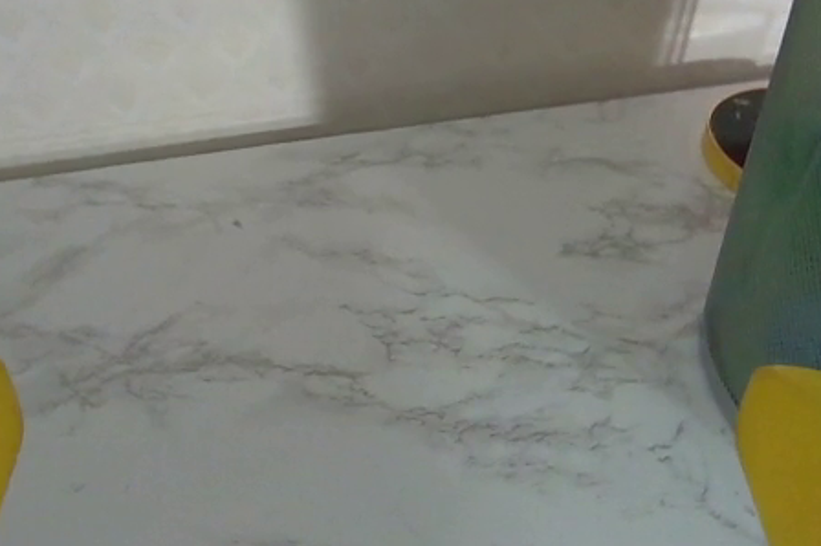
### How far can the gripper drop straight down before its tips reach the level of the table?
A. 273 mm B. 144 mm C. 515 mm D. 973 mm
A. 273 mm

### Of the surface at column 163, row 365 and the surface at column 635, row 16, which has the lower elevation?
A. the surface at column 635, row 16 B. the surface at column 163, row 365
B. the surface at column 163, row 365

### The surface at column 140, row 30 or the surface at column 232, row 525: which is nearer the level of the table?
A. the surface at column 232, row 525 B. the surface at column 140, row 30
A. the surface at column 232, row 525

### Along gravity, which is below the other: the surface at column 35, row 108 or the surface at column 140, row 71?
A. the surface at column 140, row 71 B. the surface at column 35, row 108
B. the surface at column 35, row 108

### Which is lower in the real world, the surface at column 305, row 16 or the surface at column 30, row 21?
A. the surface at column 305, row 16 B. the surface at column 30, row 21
A. the surface at column 305, row 16

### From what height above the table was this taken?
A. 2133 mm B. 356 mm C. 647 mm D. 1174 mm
B. 356 mm

